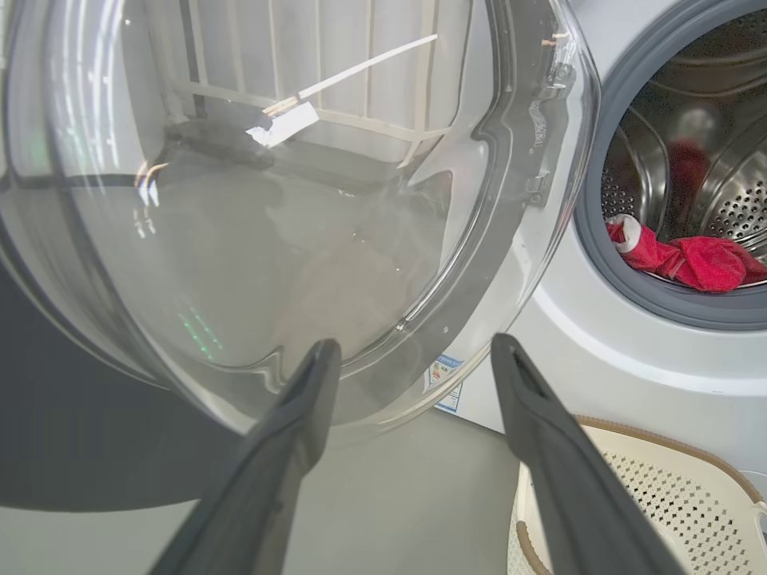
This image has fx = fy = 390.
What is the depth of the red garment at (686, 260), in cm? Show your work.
Actual size ≈ 5.4 cm
Edge pixels: (681, 282), (692, 237)
Size in pixels = √((692 - 681)² + (282 - 237)²) = 46 px
Distance = focal length · actual size / size in pixels = 390 · 5.4 / 46 = 45.8 cm
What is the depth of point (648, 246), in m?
0.46
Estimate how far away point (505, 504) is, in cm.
51.1
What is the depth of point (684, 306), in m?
0.42
